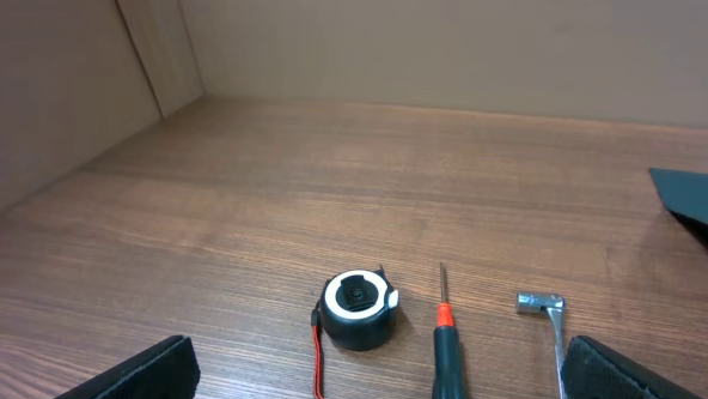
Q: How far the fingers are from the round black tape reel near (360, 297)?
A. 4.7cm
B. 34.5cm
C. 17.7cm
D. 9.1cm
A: C.
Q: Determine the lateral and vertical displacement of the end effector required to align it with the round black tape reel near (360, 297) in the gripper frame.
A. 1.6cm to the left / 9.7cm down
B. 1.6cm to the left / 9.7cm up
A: A.
